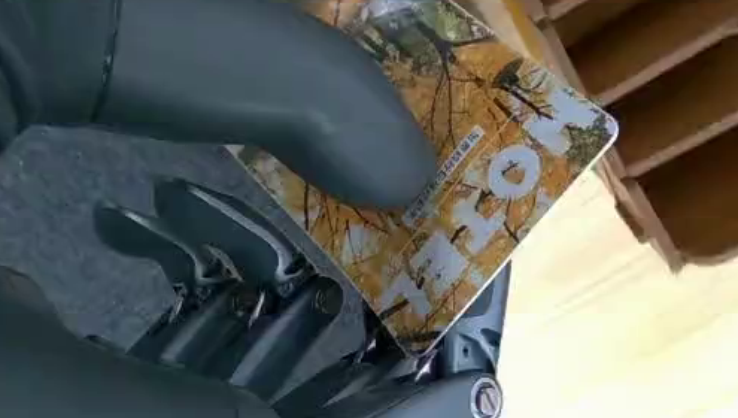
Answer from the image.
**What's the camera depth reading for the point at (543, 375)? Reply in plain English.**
The point at (543, 375) has a depth from the camera of 0.378 m.

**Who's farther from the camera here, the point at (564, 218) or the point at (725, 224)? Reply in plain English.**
Of the two, the point at (564, 218) and the point at (725, 224), the farther is the point at (564, 218).

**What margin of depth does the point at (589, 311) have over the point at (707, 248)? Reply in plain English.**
Seen from the camera, the point at (589, 311) lies further off than the point at (707, 248) by about 0.169 m.

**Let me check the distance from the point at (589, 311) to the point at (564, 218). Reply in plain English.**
As the crow flies, the point at (589, 311) to the point at (564, 218) is 0.064 m.

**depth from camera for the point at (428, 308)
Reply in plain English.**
Relative to the camera, the point at (428, 308) sits at a depth of 0.123 m.

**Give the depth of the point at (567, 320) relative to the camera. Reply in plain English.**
Relative to the camera, the point at (567, 320) sits at a depth of 0.357 m.

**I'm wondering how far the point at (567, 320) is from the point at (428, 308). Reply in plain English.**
The point at (428, 308) and the point at (567, 320) sit about 0.259 m from each other.

